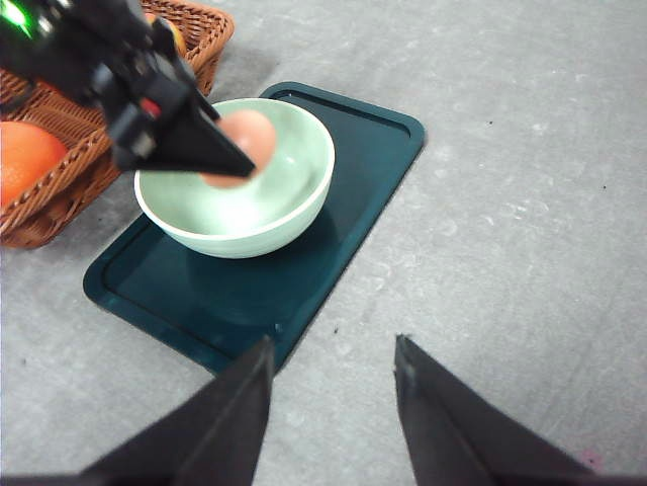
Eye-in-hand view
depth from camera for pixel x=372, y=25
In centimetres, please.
51.0 cm

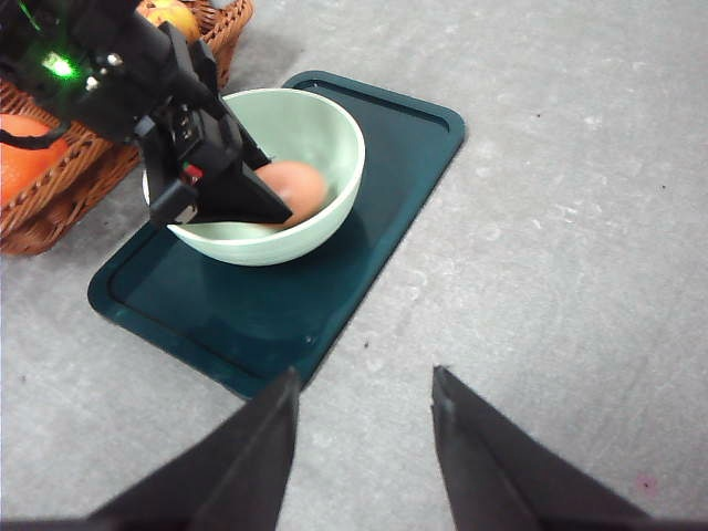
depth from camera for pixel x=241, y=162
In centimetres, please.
26.0 cm

